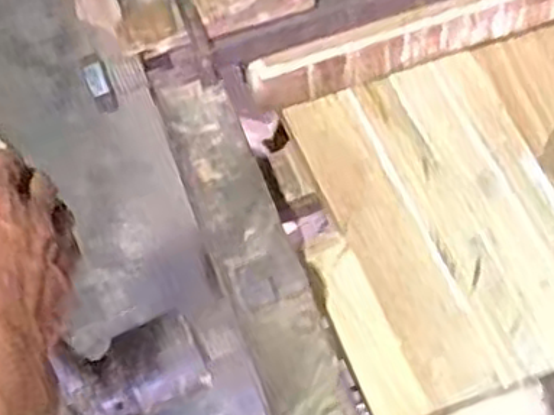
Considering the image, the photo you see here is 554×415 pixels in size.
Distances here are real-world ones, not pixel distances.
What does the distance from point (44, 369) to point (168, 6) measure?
348 millimetres

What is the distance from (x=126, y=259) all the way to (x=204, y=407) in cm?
29.2

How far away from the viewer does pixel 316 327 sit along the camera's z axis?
1.951 feet

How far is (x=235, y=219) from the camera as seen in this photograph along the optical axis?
64.6 cm

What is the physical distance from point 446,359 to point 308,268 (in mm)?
122

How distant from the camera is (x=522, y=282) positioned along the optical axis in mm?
667

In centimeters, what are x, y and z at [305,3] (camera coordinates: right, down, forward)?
(2.2, -14.8, 66.9)

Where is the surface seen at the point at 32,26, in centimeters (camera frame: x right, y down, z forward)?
(-47.7, -35.1, 182.3)

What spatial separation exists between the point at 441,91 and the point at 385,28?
0.277 feet

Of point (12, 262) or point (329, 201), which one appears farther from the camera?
point (329, 201)

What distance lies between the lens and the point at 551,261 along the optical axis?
0.673 m

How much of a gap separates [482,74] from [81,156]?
947 millimetres

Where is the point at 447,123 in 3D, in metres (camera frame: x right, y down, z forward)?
(0.141, -0.068, 0.741)

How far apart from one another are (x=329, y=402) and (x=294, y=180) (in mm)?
224

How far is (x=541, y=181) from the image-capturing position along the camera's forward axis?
708mm

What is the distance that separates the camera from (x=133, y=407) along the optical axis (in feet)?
2.106

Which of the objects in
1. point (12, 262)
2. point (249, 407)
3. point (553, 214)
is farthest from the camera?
point (249, 407)

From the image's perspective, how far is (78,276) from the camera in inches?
57.34

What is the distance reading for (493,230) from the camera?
692mm

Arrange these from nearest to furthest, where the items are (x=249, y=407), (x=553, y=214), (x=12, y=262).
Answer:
(x=12, y=262) → (x=553, y=214) → (x=249, y=407)

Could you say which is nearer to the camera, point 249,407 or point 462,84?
point 462,84

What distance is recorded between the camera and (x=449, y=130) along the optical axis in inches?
29.05
